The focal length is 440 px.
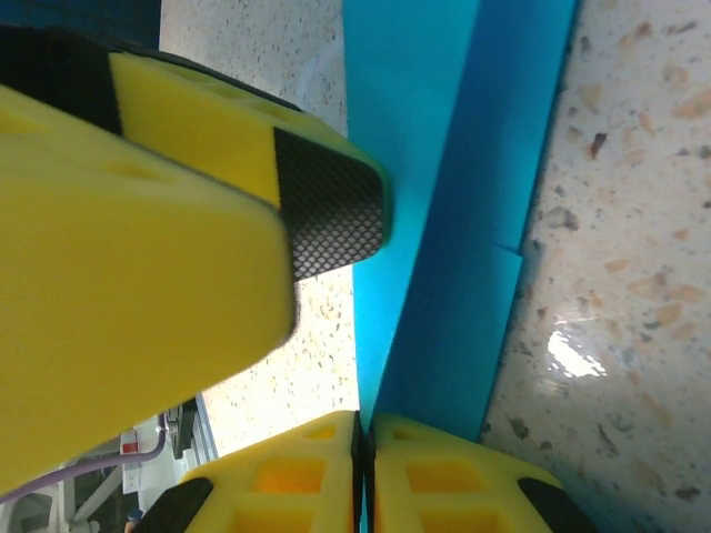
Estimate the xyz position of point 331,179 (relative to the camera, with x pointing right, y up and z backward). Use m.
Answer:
(-0.004, 0.016, -0.075)

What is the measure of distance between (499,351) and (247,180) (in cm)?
5.5

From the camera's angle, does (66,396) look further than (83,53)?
No

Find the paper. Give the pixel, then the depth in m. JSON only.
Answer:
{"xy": [443, 222], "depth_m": 0.078}

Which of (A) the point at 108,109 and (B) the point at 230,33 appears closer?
(A) the point at 108,109

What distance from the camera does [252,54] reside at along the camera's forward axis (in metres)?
0.20

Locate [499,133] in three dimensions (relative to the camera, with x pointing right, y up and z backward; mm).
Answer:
(24, 23, -72)

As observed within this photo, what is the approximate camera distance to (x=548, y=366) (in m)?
0.07

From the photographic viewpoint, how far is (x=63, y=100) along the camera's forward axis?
89 mm

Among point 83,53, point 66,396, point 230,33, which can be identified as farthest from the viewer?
point 230,33

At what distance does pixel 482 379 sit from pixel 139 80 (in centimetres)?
8.5

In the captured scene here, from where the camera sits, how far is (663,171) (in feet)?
0.18

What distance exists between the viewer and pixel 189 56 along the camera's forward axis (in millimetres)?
336

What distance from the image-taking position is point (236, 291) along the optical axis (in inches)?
1.60

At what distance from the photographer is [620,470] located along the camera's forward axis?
61 millimetres

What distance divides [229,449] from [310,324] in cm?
13.6

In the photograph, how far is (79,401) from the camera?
0.04m

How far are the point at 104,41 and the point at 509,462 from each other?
10.9cm
